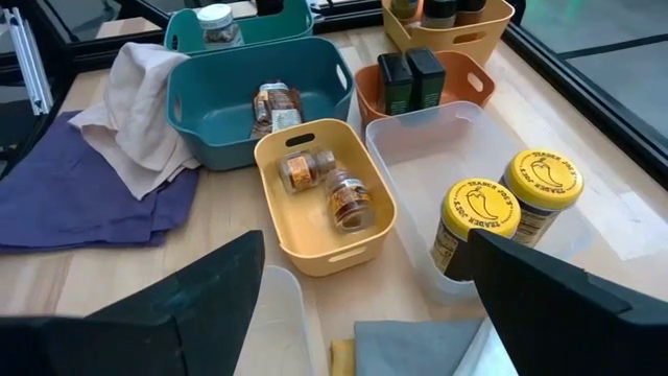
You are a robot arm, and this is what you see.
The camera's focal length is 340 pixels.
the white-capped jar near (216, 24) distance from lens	438 mm
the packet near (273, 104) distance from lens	441 mm
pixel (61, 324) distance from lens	37 mm
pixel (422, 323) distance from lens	266 mm
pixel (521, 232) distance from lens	264 mm
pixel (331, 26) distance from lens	609 mm
